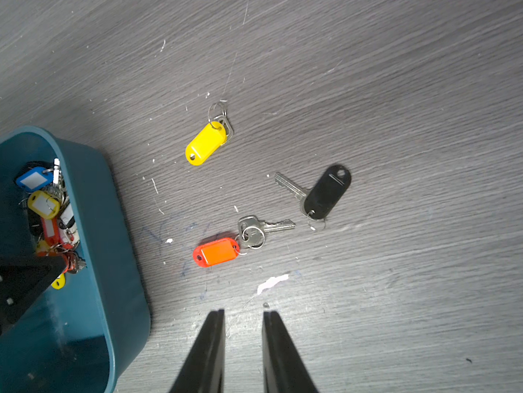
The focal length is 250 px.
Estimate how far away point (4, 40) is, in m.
0.343
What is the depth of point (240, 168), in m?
0.239
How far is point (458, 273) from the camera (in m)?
0.188
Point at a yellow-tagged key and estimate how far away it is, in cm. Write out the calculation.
Location: (210, 139)
Edge pixels: (187, 159), (223, 126)
Span in the image = √((223 - 187)² + (159 - 126)²) = 49 px
Actual span ≈ 5.0 cm
Depth = focal length · actual span / span in the image = 250 · 5.0 / 49 = 25.5 cm
